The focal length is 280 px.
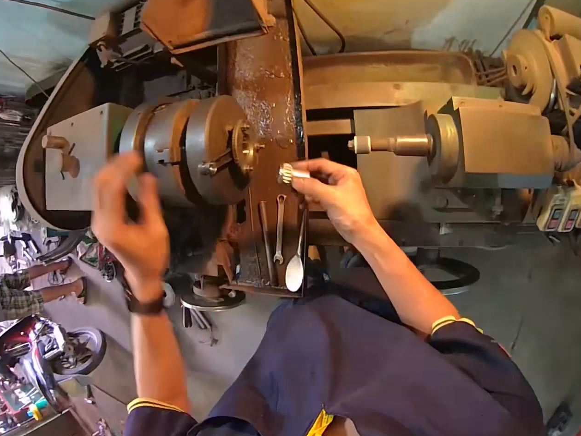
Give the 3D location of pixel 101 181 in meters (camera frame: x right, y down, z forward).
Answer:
(-0.177, -0.034, 0.223)

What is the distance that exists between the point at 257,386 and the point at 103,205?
316 millimetres

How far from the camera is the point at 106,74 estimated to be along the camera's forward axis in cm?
53.7

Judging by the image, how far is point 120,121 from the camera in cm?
33.6

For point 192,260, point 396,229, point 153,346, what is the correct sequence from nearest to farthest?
point 153,346 → point 396,229 → point 192,260

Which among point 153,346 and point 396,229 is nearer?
point 153,346

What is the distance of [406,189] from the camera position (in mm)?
497

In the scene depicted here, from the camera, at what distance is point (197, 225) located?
594 mm

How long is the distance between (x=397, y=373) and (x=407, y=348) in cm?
5.3

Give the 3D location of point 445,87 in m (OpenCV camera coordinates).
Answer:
(0.311, -0.239, 0.444)

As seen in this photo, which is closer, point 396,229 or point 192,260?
point 396,229

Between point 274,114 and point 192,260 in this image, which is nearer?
point 274,114

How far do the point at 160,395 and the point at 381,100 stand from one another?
637 mm

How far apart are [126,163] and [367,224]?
0.918ft

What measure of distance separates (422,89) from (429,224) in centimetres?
25.5

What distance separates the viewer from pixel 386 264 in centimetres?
34.9

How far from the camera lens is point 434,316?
346 mm

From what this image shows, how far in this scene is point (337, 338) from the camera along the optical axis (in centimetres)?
36.2

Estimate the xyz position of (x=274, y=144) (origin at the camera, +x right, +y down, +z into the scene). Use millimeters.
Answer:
(-29, -144, 548)

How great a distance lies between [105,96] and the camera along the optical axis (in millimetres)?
563

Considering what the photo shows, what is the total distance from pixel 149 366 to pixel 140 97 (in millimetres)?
633

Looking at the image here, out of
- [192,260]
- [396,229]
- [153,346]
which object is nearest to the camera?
[153,346]

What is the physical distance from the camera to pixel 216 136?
1.090ft
